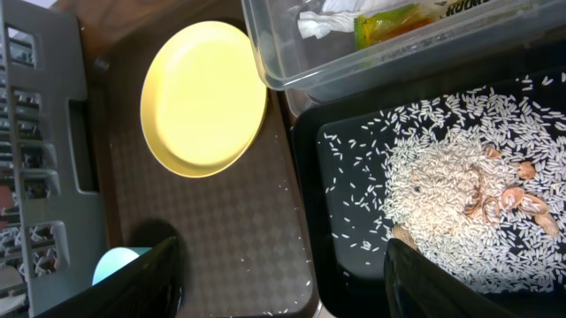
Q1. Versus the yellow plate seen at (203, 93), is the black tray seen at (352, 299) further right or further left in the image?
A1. right

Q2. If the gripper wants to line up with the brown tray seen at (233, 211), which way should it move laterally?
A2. left

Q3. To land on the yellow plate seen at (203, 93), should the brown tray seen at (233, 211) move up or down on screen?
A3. up

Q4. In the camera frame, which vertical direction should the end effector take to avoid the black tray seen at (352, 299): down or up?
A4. up

